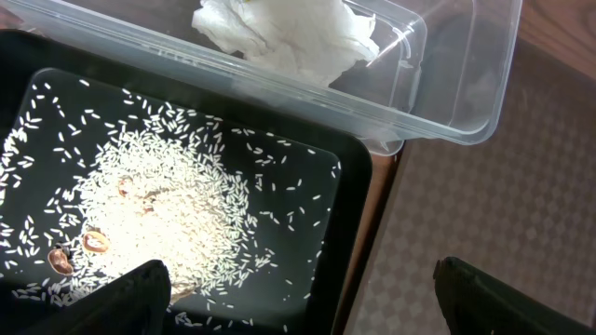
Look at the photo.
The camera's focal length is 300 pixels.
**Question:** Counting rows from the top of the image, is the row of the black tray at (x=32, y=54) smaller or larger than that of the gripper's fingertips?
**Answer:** smaller

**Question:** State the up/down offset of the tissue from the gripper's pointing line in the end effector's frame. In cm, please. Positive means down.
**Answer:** -6

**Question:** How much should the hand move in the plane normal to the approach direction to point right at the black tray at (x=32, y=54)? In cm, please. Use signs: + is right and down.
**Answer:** [-18, -5]

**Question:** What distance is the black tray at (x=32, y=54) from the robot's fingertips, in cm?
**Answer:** 24

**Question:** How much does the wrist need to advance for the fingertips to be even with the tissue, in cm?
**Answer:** 19

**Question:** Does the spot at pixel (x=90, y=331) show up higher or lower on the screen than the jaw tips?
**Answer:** lower

